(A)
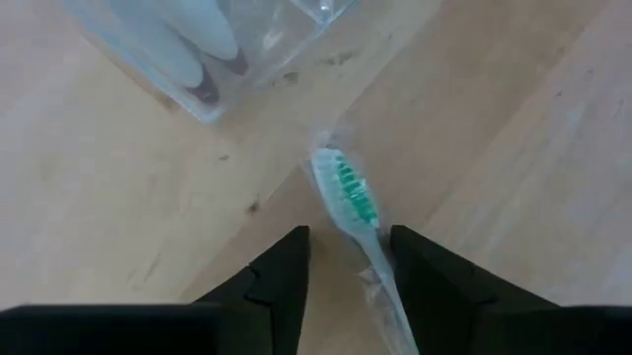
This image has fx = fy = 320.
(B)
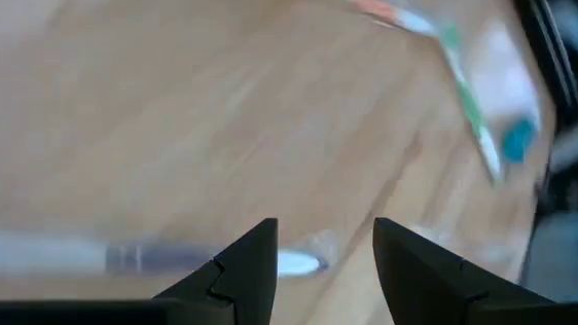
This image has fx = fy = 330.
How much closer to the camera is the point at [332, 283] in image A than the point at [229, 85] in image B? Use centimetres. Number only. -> 7.5
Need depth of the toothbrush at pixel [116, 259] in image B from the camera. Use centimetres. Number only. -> 13.6
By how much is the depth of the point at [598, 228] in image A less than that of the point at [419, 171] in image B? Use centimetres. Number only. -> 16.9
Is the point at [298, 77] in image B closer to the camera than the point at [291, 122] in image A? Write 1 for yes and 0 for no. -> 0
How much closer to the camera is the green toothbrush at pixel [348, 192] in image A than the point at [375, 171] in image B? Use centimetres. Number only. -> 13.9
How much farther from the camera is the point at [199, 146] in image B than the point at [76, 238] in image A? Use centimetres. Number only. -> 5.9
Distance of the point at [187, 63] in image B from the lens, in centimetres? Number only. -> 16.8
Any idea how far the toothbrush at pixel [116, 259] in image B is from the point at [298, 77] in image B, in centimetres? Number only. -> 14.3
